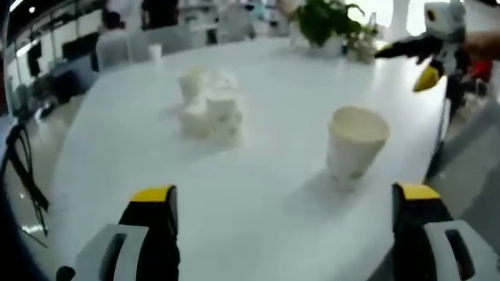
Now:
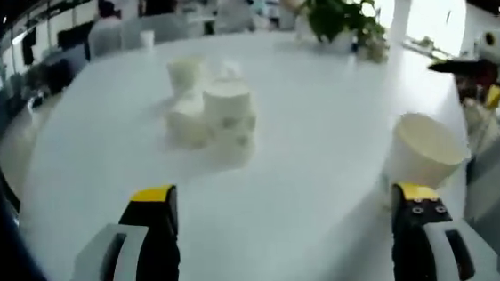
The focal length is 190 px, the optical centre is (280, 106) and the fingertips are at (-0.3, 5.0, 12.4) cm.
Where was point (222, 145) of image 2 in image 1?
[219, 135]
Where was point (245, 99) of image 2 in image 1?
[233, 101]
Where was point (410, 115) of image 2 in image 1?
[344, 108]
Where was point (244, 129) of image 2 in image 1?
[234, 122]
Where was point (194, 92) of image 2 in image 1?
[199, 98]
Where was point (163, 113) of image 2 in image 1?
[175, 116]
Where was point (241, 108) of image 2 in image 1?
[231, 108]
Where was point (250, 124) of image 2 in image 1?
[238, 119]
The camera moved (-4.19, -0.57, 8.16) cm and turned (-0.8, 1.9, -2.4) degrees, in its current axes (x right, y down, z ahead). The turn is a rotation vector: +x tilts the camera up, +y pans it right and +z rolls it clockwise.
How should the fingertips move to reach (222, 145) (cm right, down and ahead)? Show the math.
Same point in image 1: (219, 135)
Lens distortion: small
Without the rotation = (219, 135) rotated by (0.8, -1.9, 2.4) degrees = (211, 130)
Shift in y = 130 - 145 = -15 px
Pixels from centre = 130 - 106 = 24 px
Depth = (focal length * move down - pixels from centre * move ahead) / shift = (190 * (-0.57) - 24 * 8.16) / (-15) = (-108.3 - 195.84) / (-15) = -304.14 / (-15) = 20.3 cm
Right of the camera ≈ -6.4 cm
Down from the camera ≈ 4.4 cm
From the fingertips = (right, down, depth) - fingertips = (-6.4, 4.4, 20.3) - (-0.3, 5.0, 12.4) = (-6.1, -0.6, 7.9) cm
Would closing now pinch that exact spot? no
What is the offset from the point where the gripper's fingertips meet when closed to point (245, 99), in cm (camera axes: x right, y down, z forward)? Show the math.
Same point in image 1: (233, 101)
Lens distortion: too large to triangulate
Estimated depth ≈ 18.1 cm
Right of the camera = (x - centre x) * depth / focal length = (245 - 280) * 18.1 / 190 = -3.3 cm
Down from the camera = (y - centre y) * depth / focal length = (99 - 106) * 18.1 / 190 = -0.7 cm
From the fingertips = (right, down, depth) - fingertips = (-3.3, -0.7, 18.1) - (-0.3, 5.0, 12.4) = (-3.0, -5.7, 5.7) cm
Would closing now pinch that exact spot? no
